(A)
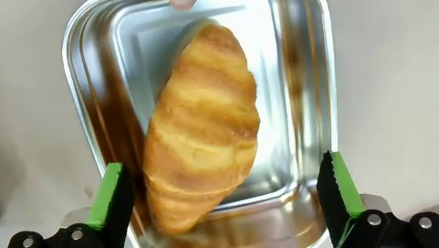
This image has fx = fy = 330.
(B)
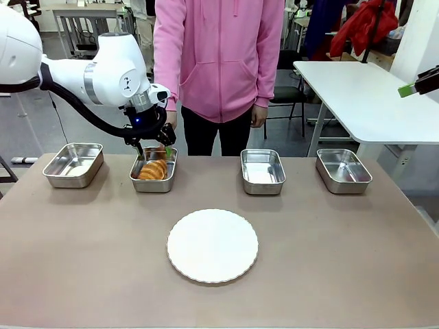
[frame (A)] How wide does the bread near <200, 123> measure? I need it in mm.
Approximately 63 millimetres.
